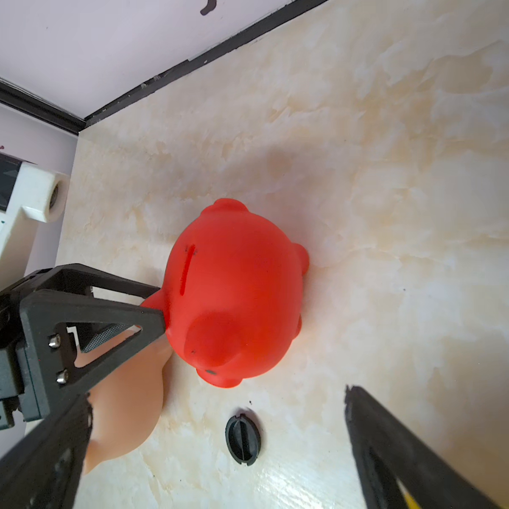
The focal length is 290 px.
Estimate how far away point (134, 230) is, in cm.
42.7
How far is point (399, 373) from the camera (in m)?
0.185
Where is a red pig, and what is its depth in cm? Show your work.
Position in the image: (228, 297)
Edges: (187, 362), (277, 227)
Apparent size = √((277 - 187)² + (362 - 227)²) = 162 px
Real size ≈ 9.7 cm
Depth = focal length × real size / apparent size = 290 × 9.7 / 162 = 17.4 cm
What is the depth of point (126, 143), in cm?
48.7
